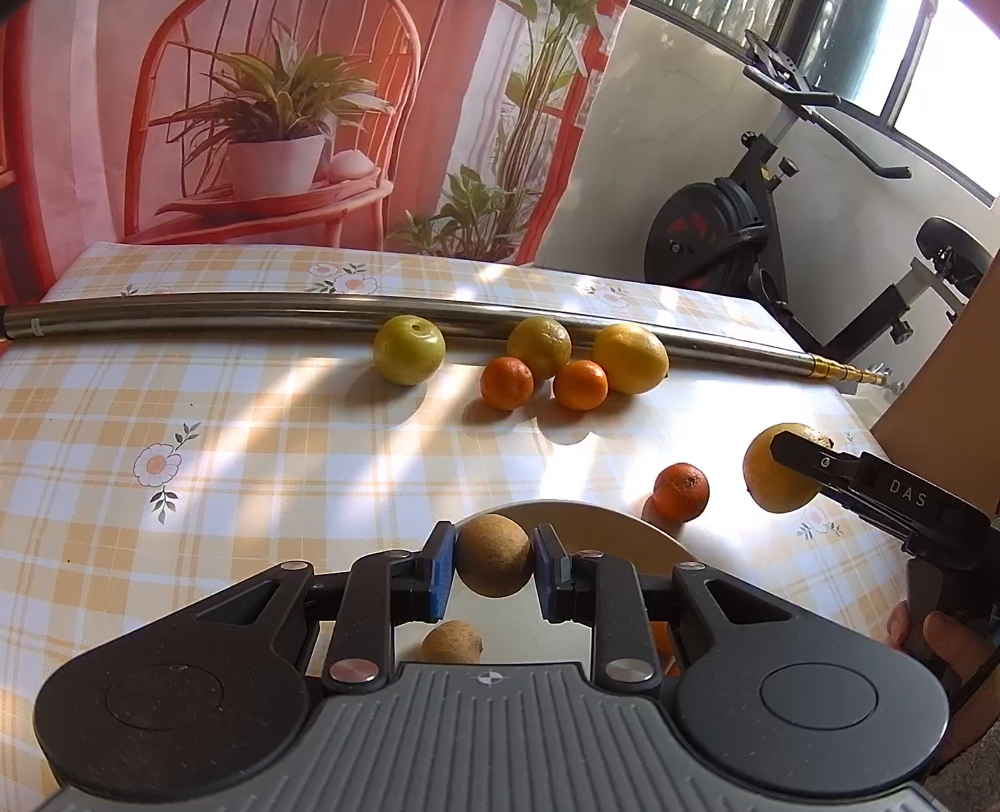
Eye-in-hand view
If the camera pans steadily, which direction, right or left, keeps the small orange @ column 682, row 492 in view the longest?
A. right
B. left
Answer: A
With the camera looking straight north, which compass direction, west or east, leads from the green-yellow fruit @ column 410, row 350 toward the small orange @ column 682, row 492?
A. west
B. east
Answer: B
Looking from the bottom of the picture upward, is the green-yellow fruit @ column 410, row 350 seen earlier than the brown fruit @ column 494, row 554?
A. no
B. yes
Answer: A
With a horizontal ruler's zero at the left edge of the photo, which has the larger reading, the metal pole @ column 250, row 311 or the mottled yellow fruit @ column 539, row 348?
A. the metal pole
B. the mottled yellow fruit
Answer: B
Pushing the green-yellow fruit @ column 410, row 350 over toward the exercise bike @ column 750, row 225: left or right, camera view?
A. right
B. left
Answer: A
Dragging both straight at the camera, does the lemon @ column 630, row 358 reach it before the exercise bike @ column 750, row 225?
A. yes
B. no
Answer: A
